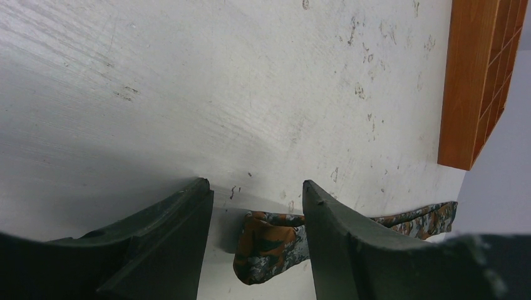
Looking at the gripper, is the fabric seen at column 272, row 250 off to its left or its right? Right
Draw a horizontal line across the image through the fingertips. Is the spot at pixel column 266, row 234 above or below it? Below
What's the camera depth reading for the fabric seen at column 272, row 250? 16.6 cm
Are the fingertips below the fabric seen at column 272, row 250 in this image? No
